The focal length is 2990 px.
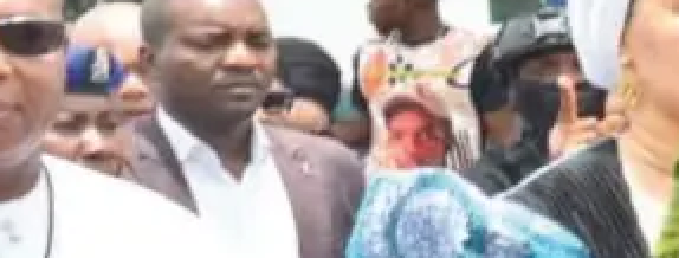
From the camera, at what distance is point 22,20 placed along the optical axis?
3.39m

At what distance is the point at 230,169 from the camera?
20.0ft

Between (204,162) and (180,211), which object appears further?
(204,162)

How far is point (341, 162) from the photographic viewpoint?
6230 millimetres

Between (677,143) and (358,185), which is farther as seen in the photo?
(358,185)

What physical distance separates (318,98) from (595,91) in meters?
3.26

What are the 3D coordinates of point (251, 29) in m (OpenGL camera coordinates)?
(-0.18, 0.21, -6.29)

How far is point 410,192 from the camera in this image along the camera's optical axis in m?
3.57

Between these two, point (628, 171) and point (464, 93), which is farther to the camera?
point (464, 93)

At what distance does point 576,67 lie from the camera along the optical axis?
237 inches

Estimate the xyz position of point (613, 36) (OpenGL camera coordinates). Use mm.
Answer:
(326, 110, -3552)

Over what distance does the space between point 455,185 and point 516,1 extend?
29.1 ft

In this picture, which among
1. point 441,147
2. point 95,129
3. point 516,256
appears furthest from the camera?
point 441,147

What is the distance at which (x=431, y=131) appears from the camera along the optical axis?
25.7ft

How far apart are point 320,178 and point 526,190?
8.41ft

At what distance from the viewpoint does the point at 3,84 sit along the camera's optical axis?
131 inches

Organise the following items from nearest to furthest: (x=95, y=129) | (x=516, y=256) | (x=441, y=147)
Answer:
1. (x=516, y=256)
2. (x=95, y=129)
3. (x=441, y=147)

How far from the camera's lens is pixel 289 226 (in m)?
6.04

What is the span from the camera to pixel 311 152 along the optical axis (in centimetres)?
621

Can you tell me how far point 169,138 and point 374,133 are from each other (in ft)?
7.30

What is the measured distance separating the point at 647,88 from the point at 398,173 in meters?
0.34

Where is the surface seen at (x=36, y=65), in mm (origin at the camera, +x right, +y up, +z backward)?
(-341, 72, -3371)

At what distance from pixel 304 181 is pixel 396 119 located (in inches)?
69.6
